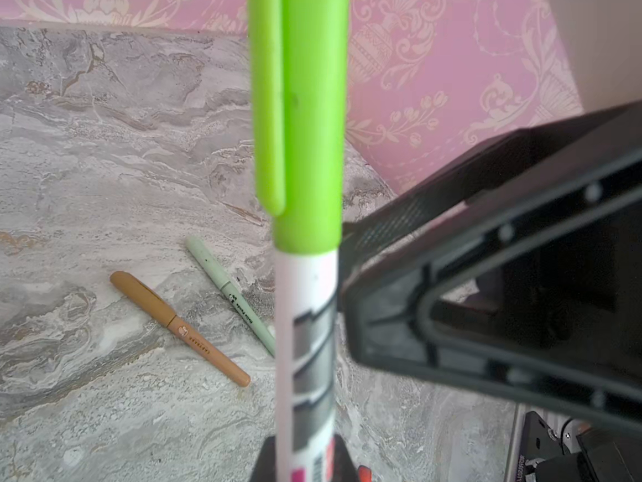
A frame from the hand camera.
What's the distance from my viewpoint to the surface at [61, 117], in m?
roughly 0.363 metres
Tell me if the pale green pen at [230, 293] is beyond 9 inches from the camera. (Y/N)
Y
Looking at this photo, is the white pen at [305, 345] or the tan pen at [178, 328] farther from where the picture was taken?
the tan pen
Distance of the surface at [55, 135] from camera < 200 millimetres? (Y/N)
N
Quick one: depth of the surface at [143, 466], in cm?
roughly 24.3 centimetres
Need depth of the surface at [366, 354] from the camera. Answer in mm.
roughly 67 millimetres
